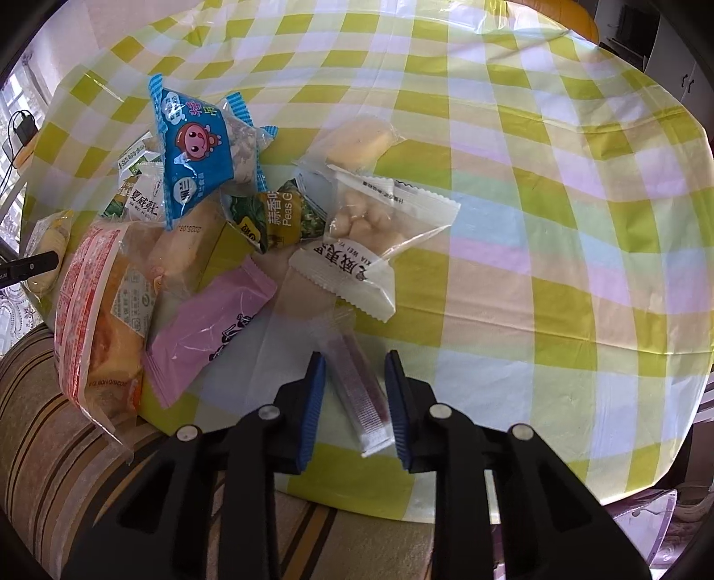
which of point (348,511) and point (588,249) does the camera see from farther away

Point (588,249).

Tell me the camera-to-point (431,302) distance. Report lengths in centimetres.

14.1 cm.

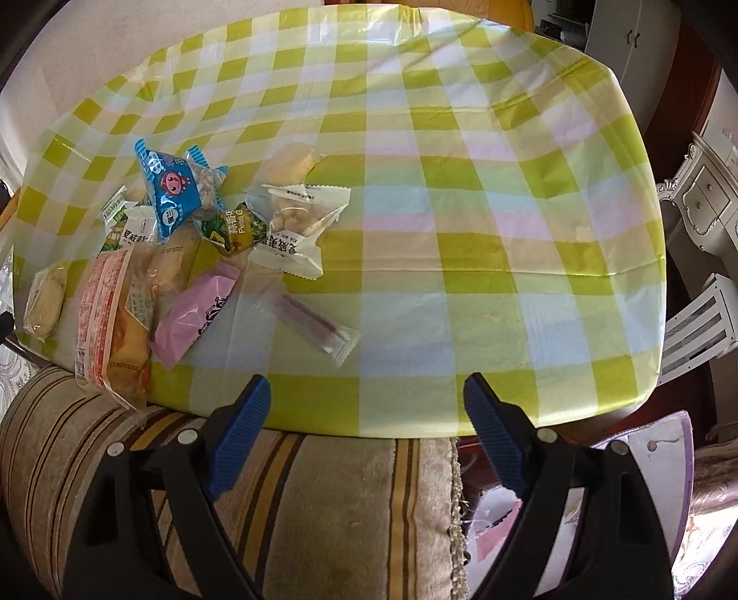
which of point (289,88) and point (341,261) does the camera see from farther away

Point (289,88).

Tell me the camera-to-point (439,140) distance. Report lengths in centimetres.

27.8 cm.

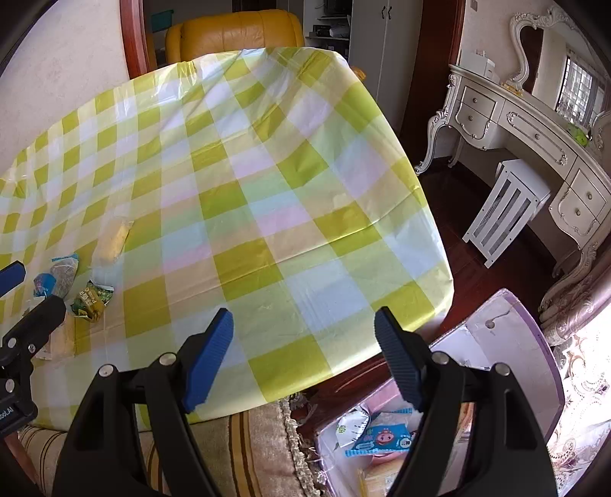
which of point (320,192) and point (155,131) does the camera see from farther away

Point (155,131).

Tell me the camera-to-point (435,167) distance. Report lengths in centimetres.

146.0 cm.

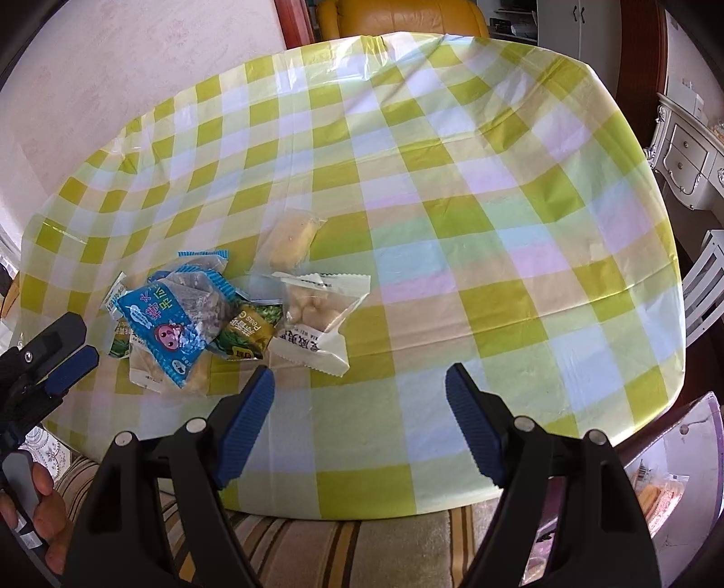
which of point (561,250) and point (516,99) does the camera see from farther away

Point (516,99).

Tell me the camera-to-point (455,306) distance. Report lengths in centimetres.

19.3 cm.

